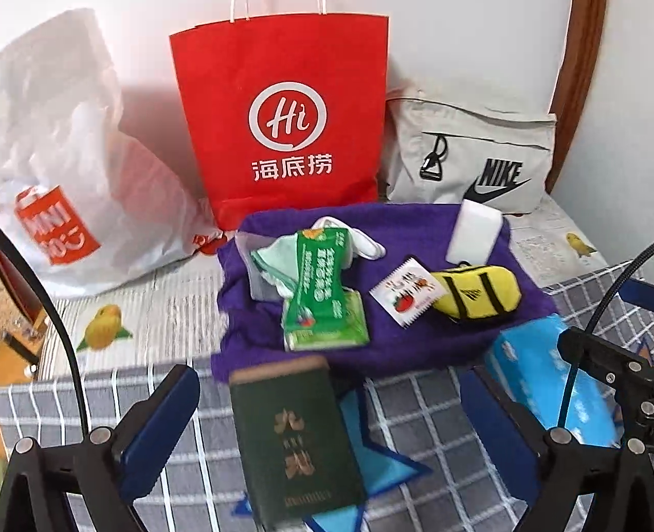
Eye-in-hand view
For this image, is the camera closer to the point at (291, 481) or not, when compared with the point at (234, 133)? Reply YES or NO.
YES
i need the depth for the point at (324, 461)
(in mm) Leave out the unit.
182
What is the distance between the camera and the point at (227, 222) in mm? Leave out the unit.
414
